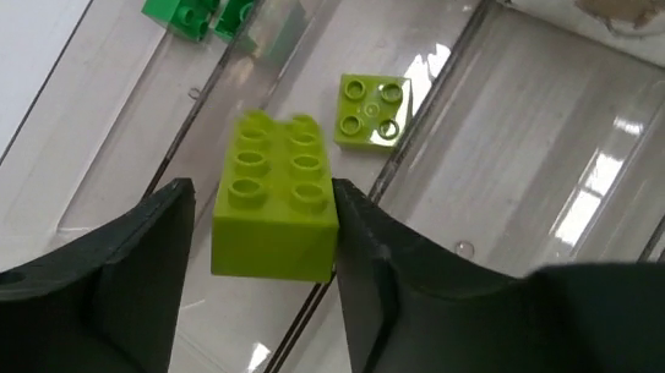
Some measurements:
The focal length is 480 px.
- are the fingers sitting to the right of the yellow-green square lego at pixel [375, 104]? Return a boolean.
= false
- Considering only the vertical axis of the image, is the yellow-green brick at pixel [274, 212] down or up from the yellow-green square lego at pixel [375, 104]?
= down
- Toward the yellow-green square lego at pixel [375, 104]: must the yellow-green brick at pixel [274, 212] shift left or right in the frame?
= right
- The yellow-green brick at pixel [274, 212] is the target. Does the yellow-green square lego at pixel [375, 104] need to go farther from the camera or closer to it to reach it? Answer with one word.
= closer
